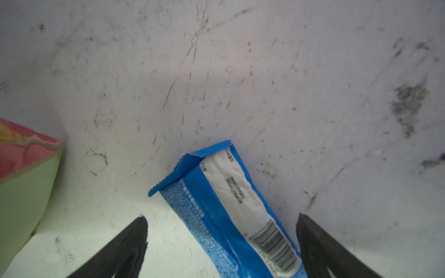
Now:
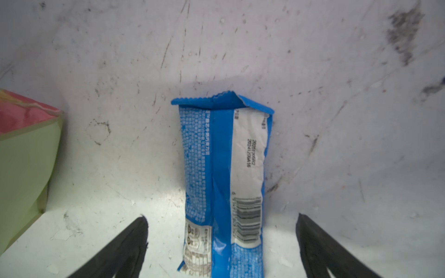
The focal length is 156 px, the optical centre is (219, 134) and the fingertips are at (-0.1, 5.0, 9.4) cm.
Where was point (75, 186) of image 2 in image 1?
[68, 212]
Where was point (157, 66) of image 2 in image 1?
[159, 105]
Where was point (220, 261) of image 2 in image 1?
out of view
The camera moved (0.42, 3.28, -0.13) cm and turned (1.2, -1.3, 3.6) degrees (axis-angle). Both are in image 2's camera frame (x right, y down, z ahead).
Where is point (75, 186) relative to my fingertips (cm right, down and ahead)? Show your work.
Match in image 1: (68, 212)
Lens distortion: small
Corrected for the turn = (68, 212) rotated by (-1.2, 1.3, -3.6) degrees = (78, 224)
Disparity in y = 224 - 186 = 38 px
Pixels from centre = 224 - 134 = 90 px
Depth = (focal length * move down - pixels from centre * move ahead) / disparity = (156 * 3.28 - 90 * (-0.13)) / 38 = (511.68 - (-11.7)) / 38 = 523.38 / 38 = 13.8 cm
Right of the camera: about -12.8 cm
Down from the camera: about 4.4 cm
Offset = (right, down, depth) - fingertips = (-12.8, 4.4, 13.8) - (-0.1, 5.0, 9.4) = (-12.7, -0.6, 4.4) cm
If I closed now, would that point be between the fingertips? no
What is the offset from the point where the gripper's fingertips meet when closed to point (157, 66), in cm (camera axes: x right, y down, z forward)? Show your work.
Match in image 1: (159, 105)
Lens distortion: small
Corrected for the turn = (159, 105) rotated by (-1.2, 1.3, -3.6) degrees = (162, 112)
Disparity in y = 112 - 66 = 46 px
Pixels from centre = 112 - 134 = -22 px
Depth = (focal length * move down - pixels from centre * move ahead) / disparity = (156 * 3.28 - (-22) * (-0.13)) / 46 = (511.68 - 2.86) / 46 = 508.82 / 46 = 11.1 cm
Right of the camera: about -4.5 cm
Down from the camera: about -4.5 cm
Offset = (right, down, depth) - fingertips = (-4.5, -4.5, 11.1) - (-0.1, 5.0, 9.4) = (-4.4, -9.5, 1.7) cm
If I closed now, would that point be between the fingertips? no
